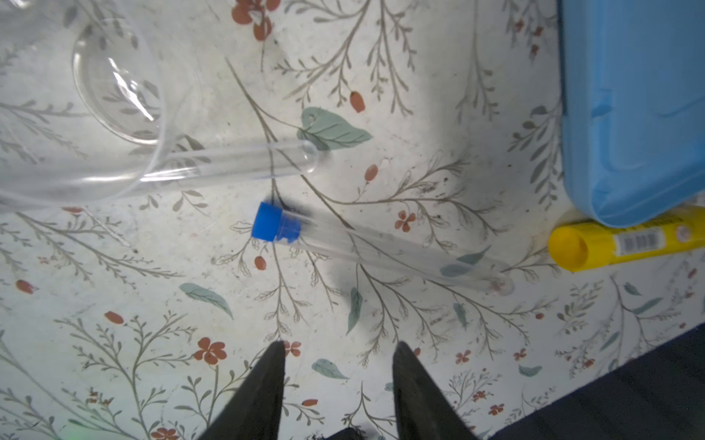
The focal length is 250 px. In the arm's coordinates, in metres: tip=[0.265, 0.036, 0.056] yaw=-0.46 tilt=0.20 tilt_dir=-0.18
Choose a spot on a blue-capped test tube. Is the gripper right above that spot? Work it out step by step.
Blue-capped test tube: at (280, 226)
Going straight down, the gripper lands at: (320, 274)
Gap right in the image ≈ -0.019 m
Gap up in the image ≈ 0.033 m
Image right, in the arm's axes = (cos(yaw), sin(yaw)) = (cos(-0.46), sin(-0.46)) = (0.896, -0.444)
Image up, in the arm's axes = (-sin(yaw), cos(yaw)) = (0.444, 0.896)
Move = gap right * image right + gap up * image up = -0.019 * (0.896, -0.444) + 0.033 * (0.444, 0.896) = (-0.002, 0.038) m
Goal = tip + move = (0.265, 0.036) + (-0.002, 0.038) = (0.263, 0.074) m
Distance to move = sqrt((-0.002)^2 + 0.038^2) = 0.038 m
Lined up (within 0.02 m)? 0.038 >= 0.02, so no
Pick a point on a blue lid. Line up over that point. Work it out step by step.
Blue lid: at (632, 51)
Going straight down, the gripper lands at: (320, 274)
Gap right in the image ≈ 0.147 m
Gap up in the image ≈ 0.103 m
Image right, in the arm's axes = (cos(yaw), sin(yaw)) = (cos(-0.46), sin(-0.46)) = (0.896, -0.444)
Image up, in the arm's axes = (-sin(yaw), cos(yaw)) = (0.444, 0.896)
Move = gap right * image right + gap up * image up = 0.147 * (0.896, -0.444) + 0.103 * (0.444, 0.896) = (0.177, 0.027) m
Goal = tip + move = (0.265, 0.036) + (0.177, 0.027) = (0.442, 0.063) m
Distance to move = sqrt(0.177^2 + 0.027^2) = 0.179 m
Lined up before the move (within 0.02 m)? 0.179 >= 0.02, so no
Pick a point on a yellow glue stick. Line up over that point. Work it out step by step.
Yellow glue stick: at (588, 245)
Going straight down, the gripper lands at: (320, 274)
Gap right in the image ≈ 0.147 m
Gap up in the image ≈ 0.015 m
Image right, in the arm's axes = (cos(yaw), sin(yaw)) = (cos(-0.46), sin(-0.46)) = (0.896, -0.444)
Image up, in the arm's axes = (-sin(yaw), cos(yaw)) = (0.444, 0.896)
Move = gap right * image right + gap up * image up = 0.147 * (0.896, -0.444) + 0.015 * (0.444, 0.896) = (0.138, -0.052) m
Goal = tip + move = (0.265, 0.036) + (0.138, -0.052) = (0.403, -0.016) m
Distance to move = sqrt(0.138^2 + (-0.052)^2) = 0.147 m
Lined up before the move (within 0.02 m)? 0.147 >= 0.02, so no
